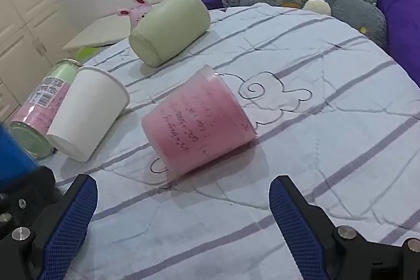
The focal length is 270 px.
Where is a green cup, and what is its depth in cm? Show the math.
Pixel: (169, 32)
Endpoints: (136, 54), (201, 2)
Size in pixels = sqrt((201 - 136)^2 + (54 - 2)^2) = 83 px
Real size: about 11.7 cm
Distance = focal length * real size / size in pixels = 270 * 11.7 / 83 = 38.1 cm
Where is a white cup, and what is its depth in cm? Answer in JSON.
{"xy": [88, 111], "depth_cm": 26.4}
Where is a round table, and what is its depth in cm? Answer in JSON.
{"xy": [231, 247], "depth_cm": 15.2}
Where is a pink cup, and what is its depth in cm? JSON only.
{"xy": [198, 122], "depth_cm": 18.4}
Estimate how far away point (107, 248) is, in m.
0.18
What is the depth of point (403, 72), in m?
0.20
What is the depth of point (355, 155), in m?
0.16
